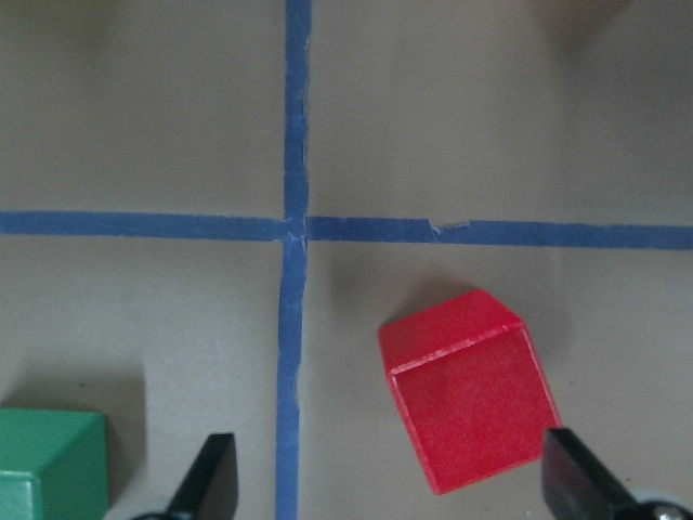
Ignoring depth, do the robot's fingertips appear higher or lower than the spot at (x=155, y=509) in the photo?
In the photo, the robot's fingertips appear higher than the spot at (x=155, y=509).
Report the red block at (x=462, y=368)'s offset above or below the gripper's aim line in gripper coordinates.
It's 0.022 metres up.
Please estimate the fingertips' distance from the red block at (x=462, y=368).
Looks like 0.035 metres.
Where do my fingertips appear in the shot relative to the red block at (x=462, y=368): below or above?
In the shot, the fingertips are below the red block at (x=462, y=368).
